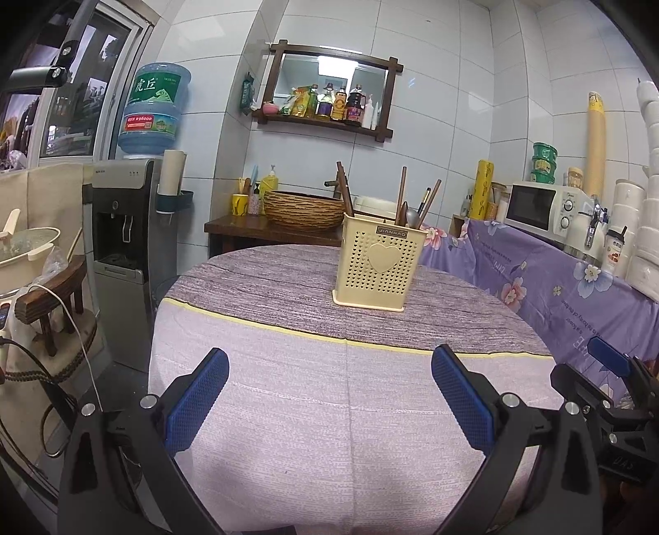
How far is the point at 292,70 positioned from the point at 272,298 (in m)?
1.399

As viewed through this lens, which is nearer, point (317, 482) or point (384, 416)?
point (317, 482)

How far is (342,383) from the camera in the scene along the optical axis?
258 mm

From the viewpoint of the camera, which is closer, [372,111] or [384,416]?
[384,416]

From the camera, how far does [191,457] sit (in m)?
0.137

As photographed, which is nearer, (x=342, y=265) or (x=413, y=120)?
(x=342, y=265)

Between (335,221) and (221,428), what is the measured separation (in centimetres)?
96.1

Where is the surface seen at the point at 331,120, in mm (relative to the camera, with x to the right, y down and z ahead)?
(7, -814, 1138)

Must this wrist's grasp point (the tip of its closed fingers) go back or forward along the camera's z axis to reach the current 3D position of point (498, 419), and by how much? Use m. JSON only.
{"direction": "back", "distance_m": 0.072}

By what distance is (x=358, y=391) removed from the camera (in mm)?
249

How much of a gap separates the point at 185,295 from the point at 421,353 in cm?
37.8

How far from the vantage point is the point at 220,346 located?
0.276m

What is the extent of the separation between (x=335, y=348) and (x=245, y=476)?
7.97 inches

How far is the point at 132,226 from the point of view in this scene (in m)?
0.699

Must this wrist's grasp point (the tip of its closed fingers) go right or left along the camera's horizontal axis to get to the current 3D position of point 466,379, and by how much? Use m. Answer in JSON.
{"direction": "right", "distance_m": 0.052}

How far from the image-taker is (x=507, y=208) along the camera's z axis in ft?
3.402

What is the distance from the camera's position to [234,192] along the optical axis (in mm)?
1212

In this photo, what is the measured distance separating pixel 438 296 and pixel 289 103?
3.866 ft

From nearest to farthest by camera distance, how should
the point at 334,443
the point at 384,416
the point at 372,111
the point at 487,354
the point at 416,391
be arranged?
the point at 334,443, the point at 384,416, the point at 416,391, the point at 487,354, the point at 372,111

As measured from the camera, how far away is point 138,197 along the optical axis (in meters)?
0.655

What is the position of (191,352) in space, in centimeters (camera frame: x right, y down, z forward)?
(-16.0, 8.8, 25.2)

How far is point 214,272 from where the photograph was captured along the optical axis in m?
0.472

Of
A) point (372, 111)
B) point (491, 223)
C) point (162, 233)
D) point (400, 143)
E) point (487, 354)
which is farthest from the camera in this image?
point (400, 143)

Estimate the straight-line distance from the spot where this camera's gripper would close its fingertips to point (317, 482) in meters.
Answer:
0.121

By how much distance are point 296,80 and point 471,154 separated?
3.785 ft

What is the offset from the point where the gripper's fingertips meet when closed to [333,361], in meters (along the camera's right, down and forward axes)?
(0.005, 0.068, 0.162)

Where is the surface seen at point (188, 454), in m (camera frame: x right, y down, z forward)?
(-0.111, 0.140, 0.137)
